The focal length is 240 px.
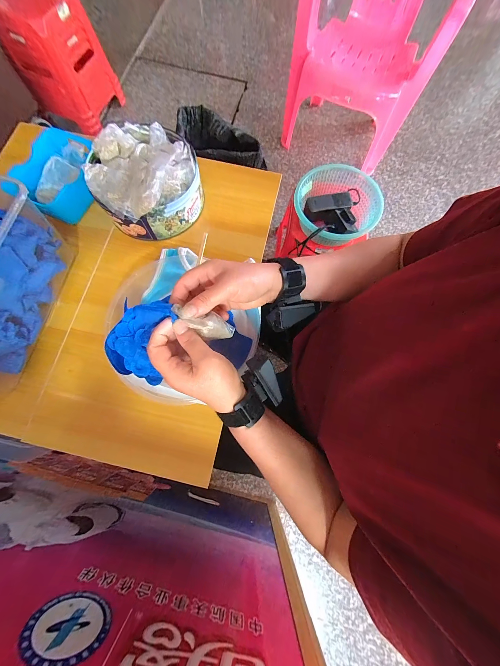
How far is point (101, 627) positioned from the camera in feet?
0.943

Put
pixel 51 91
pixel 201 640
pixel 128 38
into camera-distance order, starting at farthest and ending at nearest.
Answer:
pixel 128 38, pixel 51 91, pixel 201 640

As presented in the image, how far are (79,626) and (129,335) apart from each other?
35.3cm

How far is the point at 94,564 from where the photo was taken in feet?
1.206

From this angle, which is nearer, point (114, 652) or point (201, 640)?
point (114, 652)

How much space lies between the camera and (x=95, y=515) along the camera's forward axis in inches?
18.72

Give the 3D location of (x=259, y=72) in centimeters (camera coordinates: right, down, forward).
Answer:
(4.7, -127.1, 116.4)

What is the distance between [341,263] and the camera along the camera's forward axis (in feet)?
1.095

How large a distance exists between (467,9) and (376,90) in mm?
234

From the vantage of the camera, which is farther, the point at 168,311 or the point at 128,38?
the point at 128,38

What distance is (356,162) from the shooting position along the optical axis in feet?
3.616

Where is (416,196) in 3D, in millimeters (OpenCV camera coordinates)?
(722, -593, 1033)

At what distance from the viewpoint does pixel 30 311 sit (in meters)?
0.367

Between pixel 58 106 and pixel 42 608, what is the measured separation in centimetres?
148.0

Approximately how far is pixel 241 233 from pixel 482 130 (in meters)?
1.470

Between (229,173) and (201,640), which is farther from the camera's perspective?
(229,173)

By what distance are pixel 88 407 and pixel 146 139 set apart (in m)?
0.481

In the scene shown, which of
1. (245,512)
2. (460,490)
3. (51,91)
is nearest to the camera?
(460,490)

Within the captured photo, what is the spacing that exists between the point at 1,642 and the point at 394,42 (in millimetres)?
1718

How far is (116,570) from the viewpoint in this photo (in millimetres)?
367

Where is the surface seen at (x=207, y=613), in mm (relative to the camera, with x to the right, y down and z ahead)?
(-60, 399, 338)

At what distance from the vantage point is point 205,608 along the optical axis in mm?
344

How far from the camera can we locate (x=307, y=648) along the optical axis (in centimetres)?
32.5
